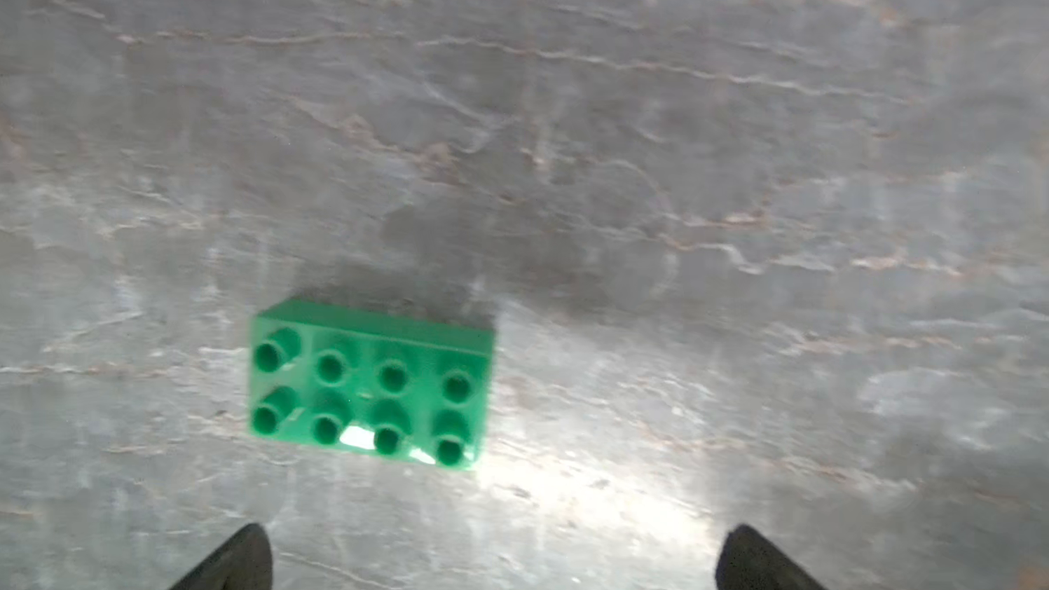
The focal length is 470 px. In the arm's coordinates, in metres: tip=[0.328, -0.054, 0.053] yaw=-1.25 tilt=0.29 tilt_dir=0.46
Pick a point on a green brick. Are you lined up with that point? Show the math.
Green brick: pixel (365, 382)
Where the gripper would land: (504, 423)
Error right in the image ≈ -0.036 m
Error up in the image ≈ 0.019 m
Image right, in the arm's axes = (cos(yaw), sin(yaw)) = (cos(-1.25), sin(-1.25)) = (0.315, -0.949)
Image up, in the arm's axes = (-sin(yaw), cos(yaw)) = (0.949, 0.315)
Move = error right × image right + error up × image up = -0.036 × (0.315, -0.949) + 0.019 × (0.949, 0.315) = (0.007, 0.040) m
Goal = tip + move = (0.328, -0.054) + (0.007, 0.040) = (0.335, -0.014) m
Distance to move = √(0.007² + 0.040²) = 0.041 m
Lined up (within 0.02 m)? 0.041 ≥ 0.02, so no
